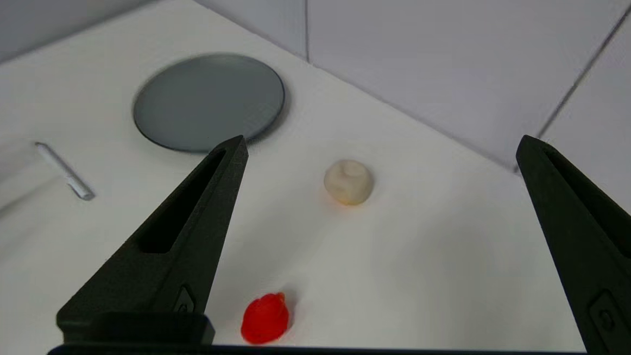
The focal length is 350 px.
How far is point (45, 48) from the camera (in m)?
0.67
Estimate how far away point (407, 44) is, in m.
0.52
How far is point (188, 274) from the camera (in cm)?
8.3
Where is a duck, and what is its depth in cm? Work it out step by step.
Position in the image: (264, 318)
Edge pixels: (241, 326), (289, 311)
Span in pixels = √((289 − 241)² + (326 − 311)²) = 50 px
Physical span ≈ 4.8 cm
Distance = focal length × physical span / span in pixels = 350 × 4.8 / 50 = 33.6 cm
